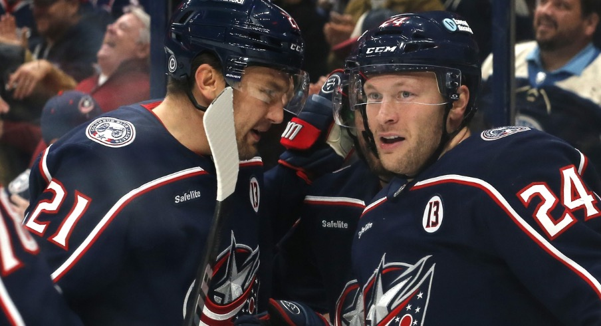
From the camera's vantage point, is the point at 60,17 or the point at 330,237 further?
the point at 60,17

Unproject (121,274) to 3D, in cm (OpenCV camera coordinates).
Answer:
(-35, 22, 331)

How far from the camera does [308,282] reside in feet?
14.9

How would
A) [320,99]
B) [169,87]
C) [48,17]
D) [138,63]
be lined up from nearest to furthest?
1. [169,87]
2. [320,99]
3. [138,63]
4. [48,17]

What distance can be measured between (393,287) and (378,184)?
3.46ft

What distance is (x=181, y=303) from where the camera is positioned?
3449 mm

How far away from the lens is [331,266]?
4320 mm

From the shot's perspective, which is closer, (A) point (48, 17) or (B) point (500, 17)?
(B) point (500, 17)

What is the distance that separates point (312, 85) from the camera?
5.32m

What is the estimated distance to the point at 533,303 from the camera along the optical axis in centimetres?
296

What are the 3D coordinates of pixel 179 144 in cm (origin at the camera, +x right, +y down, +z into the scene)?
(-26, -4, 356)

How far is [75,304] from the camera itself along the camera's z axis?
3238mm

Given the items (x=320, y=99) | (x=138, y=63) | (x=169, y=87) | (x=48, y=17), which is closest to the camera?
(x=169, y=87)

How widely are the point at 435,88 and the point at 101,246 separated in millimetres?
758

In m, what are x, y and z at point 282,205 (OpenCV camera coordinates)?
(-0.05, 0.11, 4.33)

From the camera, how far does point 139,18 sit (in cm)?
626

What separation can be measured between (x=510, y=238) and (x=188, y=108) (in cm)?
102

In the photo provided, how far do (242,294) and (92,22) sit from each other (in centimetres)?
322

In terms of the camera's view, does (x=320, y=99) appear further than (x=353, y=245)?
Yes

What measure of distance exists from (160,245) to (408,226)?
0.51m

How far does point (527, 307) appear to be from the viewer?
2957mm

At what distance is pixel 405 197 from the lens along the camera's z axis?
3.35 m

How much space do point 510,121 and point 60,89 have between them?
9.01 feet
